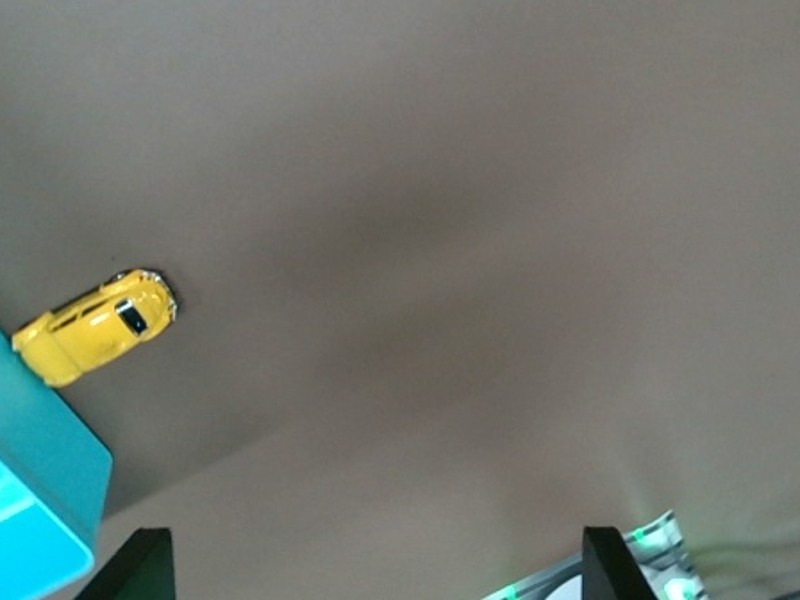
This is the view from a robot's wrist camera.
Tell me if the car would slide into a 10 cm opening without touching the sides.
yes

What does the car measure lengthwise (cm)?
11.0 cm

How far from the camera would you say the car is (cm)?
44.6 cm

